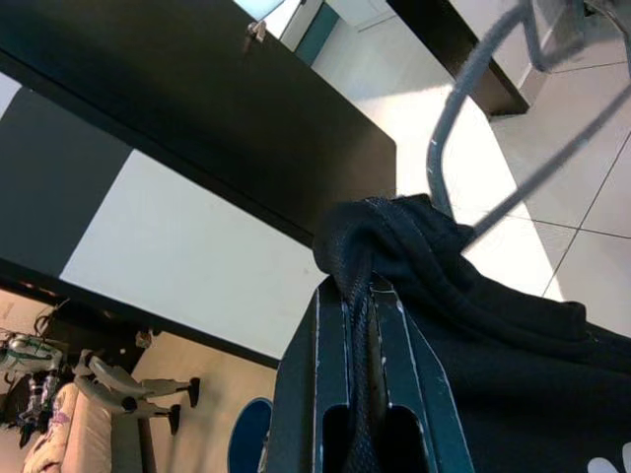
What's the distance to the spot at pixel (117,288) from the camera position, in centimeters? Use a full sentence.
The camera sees the spot at pixel (117,288) at a depth of 92 cm.
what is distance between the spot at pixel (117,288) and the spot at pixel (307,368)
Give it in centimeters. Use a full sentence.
The spot at pixel (117,288) and the spot at pixel (307,368) are 96 cm apart.
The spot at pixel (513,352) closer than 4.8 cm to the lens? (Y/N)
N.
